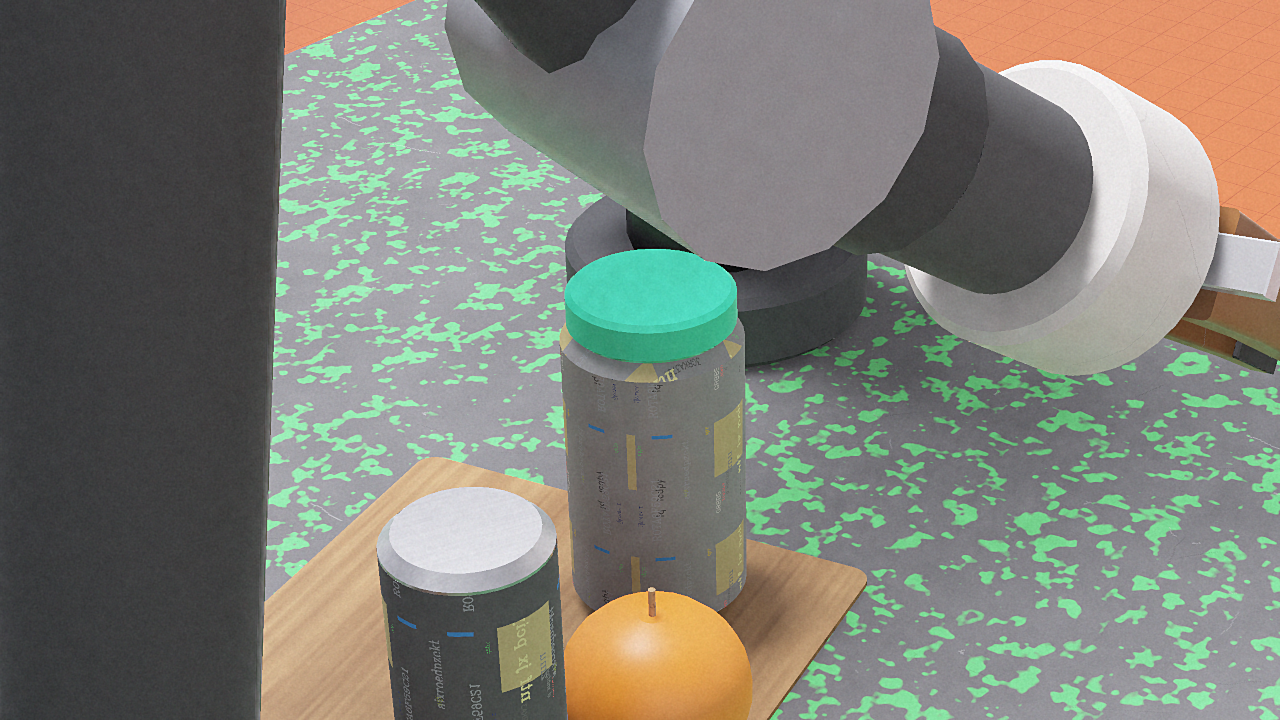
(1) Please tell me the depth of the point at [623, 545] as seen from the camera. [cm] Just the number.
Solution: 82.3
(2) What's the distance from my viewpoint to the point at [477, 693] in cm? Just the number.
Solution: 66.7
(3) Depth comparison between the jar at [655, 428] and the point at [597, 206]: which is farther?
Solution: point at [597, 206]
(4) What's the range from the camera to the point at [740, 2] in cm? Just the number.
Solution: 43.2
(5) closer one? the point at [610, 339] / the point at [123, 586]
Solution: point at [123, 586]
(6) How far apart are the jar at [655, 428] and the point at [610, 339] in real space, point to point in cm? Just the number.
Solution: 3.6
